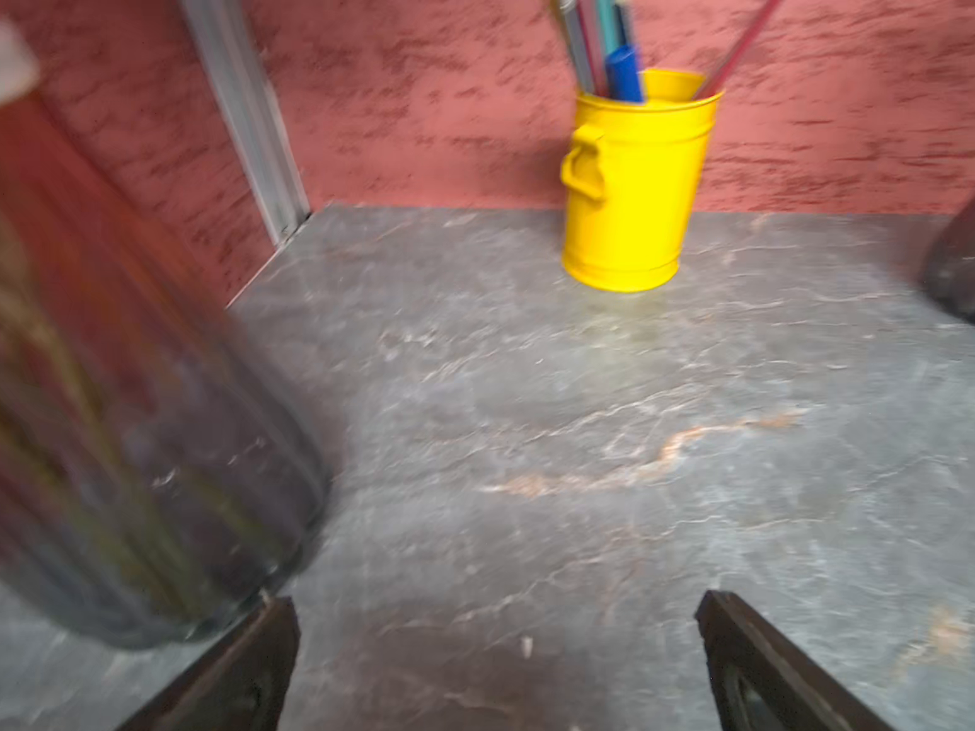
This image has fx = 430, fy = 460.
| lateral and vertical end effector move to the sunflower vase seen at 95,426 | 108 millimeters to the left, 25 millimeters up |
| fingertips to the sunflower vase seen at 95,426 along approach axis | 33 millimeters |
